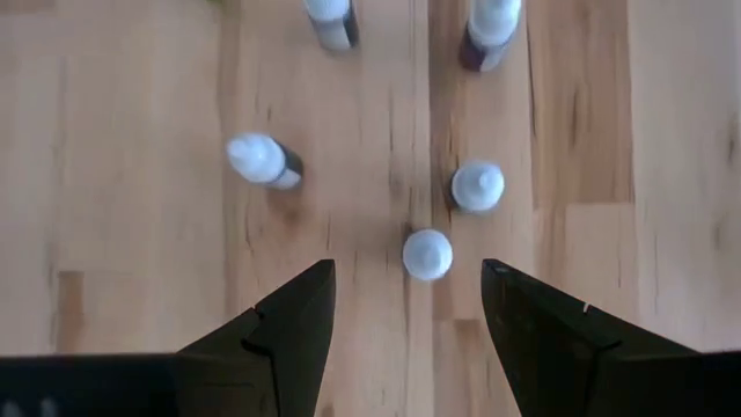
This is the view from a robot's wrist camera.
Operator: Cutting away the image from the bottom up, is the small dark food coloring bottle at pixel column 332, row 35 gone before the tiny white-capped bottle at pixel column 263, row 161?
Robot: No.
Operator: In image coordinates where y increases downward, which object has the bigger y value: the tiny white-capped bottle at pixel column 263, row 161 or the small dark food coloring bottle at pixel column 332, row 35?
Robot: The tiny white-capped bottle.
